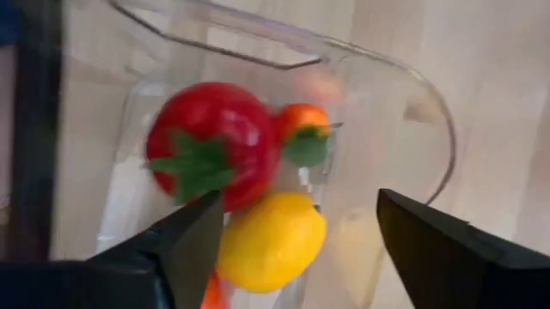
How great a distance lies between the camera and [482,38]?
0.619 feet

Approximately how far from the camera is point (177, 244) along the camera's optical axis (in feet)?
0.215

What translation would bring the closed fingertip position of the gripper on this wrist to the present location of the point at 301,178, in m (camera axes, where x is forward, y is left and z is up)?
(0.089, -0.008, 0.002)

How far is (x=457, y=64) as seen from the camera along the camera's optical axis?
0.190 m

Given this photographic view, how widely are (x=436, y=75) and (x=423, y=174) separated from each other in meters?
0.069

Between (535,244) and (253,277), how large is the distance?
21.2 cm

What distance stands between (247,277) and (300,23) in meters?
0.161

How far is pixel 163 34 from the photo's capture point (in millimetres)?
187

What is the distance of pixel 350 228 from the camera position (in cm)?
20.3

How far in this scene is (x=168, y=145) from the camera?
126 millimetres

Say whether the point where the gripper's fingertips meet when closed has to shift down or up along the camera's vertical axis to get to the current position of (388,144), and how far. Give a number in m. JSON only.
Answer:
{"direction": "up", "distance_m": 0.026}

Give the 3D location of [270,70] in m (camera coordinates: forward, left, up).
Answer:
(0.190, 0.003, 0.057)

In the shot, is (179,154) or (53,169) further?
(53,169)

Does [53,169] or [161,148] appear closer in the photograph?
[161,148]

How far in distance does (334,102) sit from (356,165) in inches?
1.83

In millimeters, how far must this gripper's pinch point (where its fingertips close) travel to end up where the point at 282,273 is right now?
62

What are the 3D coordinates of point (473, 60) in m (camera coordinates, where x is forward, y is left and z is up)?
(0.190, -0.136, 0.065)

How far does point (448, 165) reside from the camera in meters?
0.198

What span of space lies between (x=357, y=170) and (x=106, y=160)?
0.581 feet

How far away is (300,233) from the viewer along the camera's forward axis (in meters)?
0.148

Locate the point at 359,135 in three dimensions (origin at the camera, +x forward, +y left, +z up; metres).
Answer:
(0.196, -0.059, 0.014)

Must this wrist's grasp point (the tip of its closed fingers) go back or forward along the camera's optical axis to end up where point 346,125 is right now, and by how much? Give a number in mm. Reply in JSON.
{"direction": "forward", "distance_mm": 86}

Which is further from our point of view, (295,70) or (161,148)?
(295,70)

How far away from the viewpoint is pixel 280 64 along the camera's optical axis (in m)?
0.190

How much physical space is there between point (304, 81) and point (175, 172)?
0.108 meters
